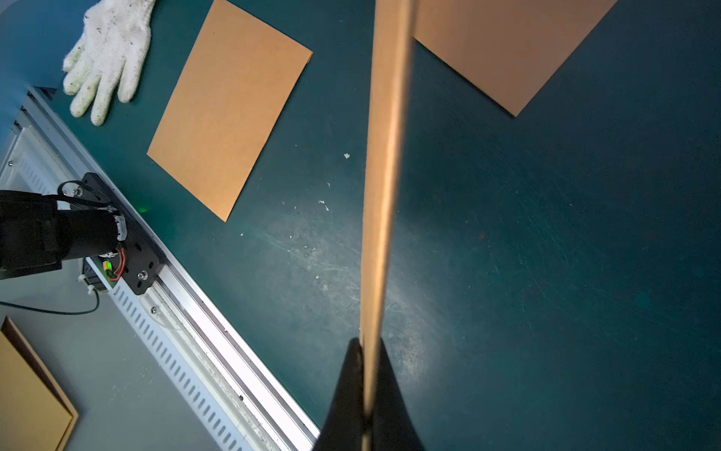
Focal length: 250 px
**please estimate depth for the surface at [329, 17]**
309 mm

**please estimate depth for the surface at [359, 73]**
298 mm

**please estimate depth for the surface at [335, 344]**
301 mm

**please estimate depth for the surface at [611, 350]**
232 mm

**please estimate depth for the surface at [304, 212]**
314 mm

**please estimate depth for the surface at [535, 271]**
249 mm

